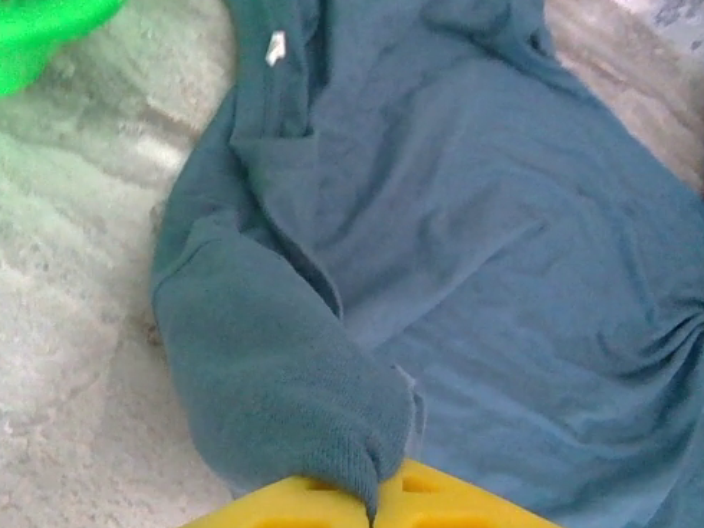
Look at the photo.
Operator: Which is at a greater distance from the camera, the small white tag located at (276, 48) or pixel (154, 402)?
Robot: The small white tag located at (276, 48).
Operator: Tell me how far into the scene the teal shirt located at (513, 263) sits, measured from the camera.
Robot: Roughly 403 millimeters.
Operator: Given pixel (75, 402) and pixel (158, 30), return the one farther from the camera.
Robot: Pixel (158, 30).
